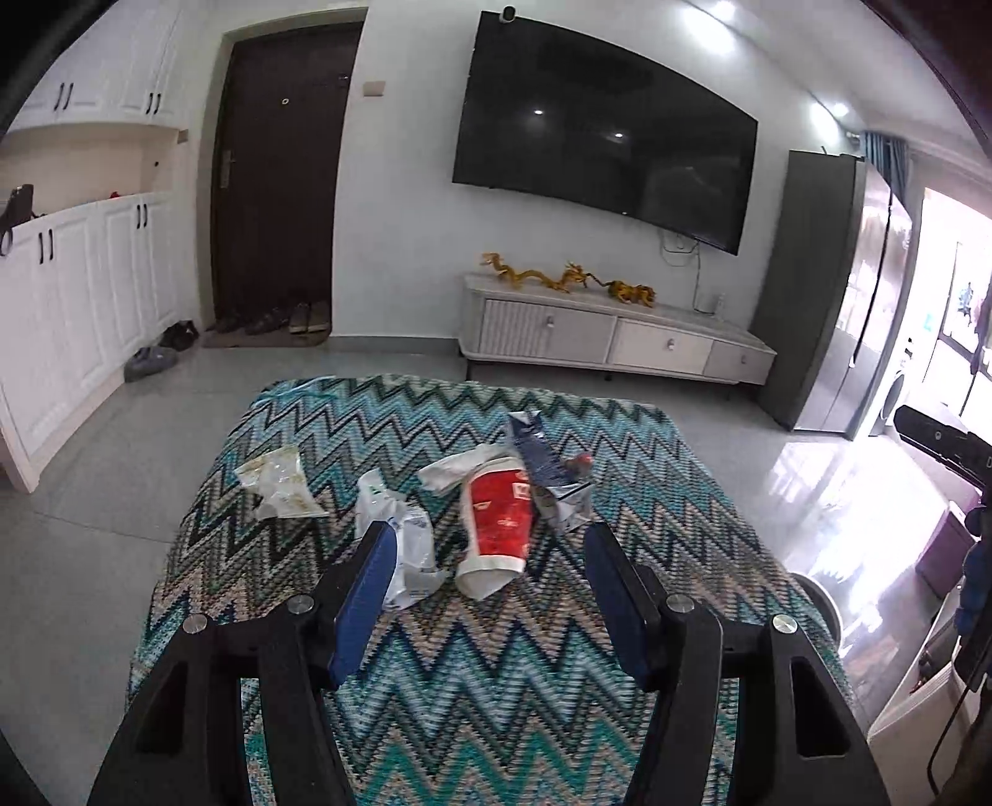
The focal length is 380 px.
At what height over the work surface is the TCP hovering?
The drop is 15cm.
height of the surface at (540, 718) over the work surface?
It's 0cm up.
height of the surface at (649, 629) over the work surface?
Its height is 18cm.
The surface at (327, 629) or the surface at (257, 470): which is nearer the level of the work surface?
It's the surface at (257, 470).
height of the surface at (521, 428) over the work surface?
Its height is 4cm.
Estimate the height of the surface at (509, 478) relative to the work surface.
It's 3cm up.
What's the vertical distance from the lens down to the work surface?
It's 25cm up.
